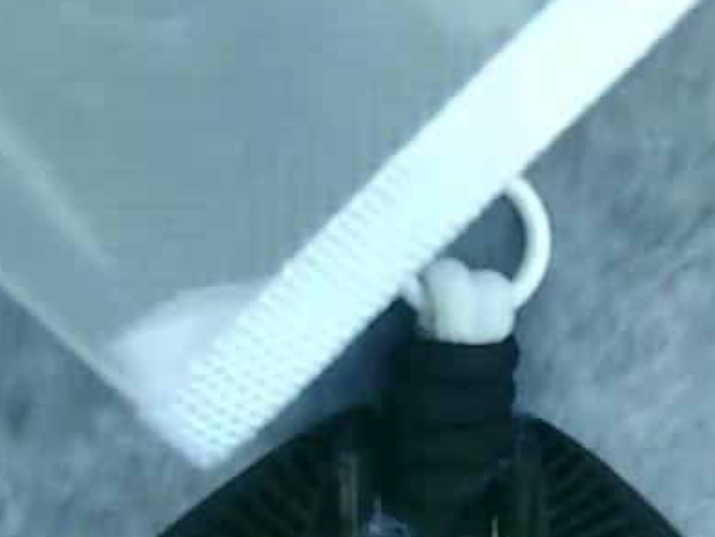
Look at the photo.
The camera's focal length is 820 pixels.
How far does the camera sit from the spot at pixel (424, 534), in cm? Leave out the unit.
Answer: 11.0
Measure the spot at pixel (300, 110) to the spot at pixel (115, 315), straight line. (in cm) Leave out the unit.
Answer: 4.0
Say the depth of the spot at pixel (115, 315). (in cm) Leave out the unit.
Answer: 12.1
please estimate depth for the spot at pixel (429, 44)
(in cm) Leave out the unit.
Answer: 10.9
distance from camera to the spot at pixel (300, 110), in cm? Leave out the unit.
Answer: 11.3
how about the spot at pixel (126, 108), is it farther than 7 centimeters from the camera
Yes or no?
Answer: yes
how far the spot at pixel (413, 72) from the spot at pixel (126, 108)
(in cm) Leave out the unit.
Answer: 3.9
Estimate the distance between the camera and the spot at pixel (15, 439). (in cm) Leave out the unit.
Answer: 12.8
